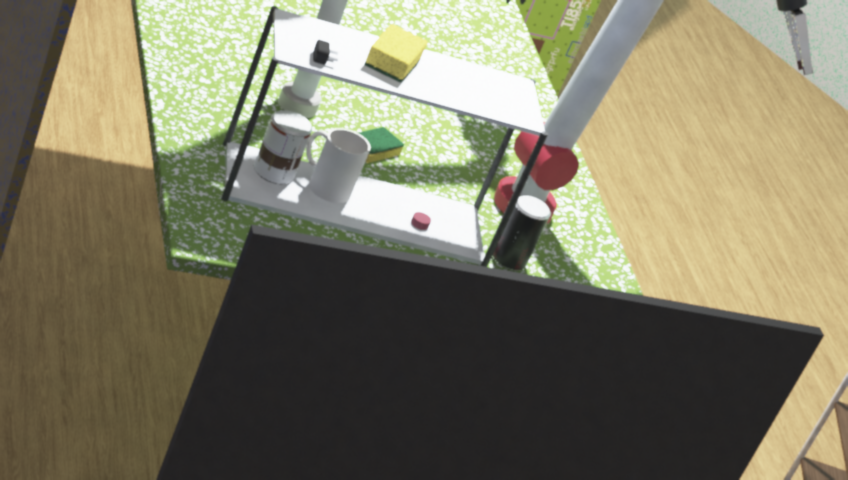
**Question:** How far is the cap at (421, 220) away from the charger at (323, 52)? Give it in m.
**Answer:** 0.40 m

**Question:** How do the can at (282, 147) and pixel (285, 252) compare, which is closer to the camera?
**Answer:** pixel (285, 252)

**Question:** Find the depth of the charger at (323, 52). Give it in m.
**Answer:** 3.21 m

**Question:** Estimate depth: the mug at (337, 164). Give it in m.
**Answer:** 3.39 m

**Question:** Tell me the distance between the camera and the cap at (421, 220). Give it in m.
**Answer:** 3.46 m

**Question:** Estimate the distance between the camera and pixel (257, 173). Give it in m.
**Answer:** 3.41 m

**Question:** What's the camera depth reading for pixel (527, 241)? Give it in m.
**Answer:** 3.43 m

